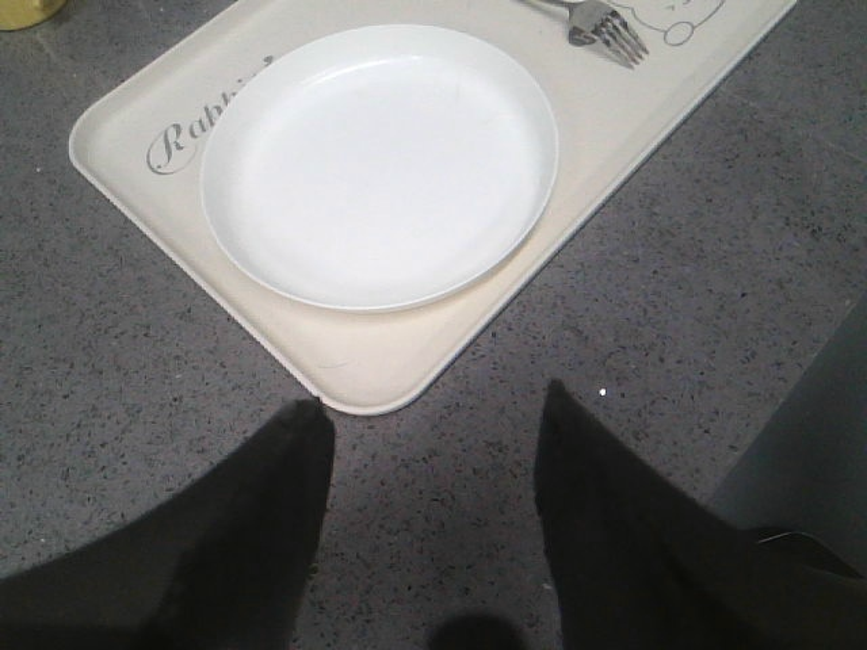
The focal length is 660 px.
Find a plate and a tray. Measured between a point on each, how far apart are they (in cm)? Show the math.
Plate: pixel (381, 165), depth ≈ 35.8 cm
Tray: pixel (137, 142), depth ≈ 38.6 cm
Gap in the image plane ≈ 14.4 cm
Depth gap = 38.6 - 35.8 = 2.8 cm
Total distance = √(gap in the image plane² + depth gap²) = √(14.4² + 2.8²) = 14.7 cm
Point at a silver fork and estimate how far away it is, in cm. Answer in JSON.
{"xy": [618, 37], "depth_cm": 38.8}
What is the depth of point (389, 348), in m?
0.308
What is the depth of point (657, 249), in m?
0.321
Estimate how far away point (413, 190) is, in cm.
34.9
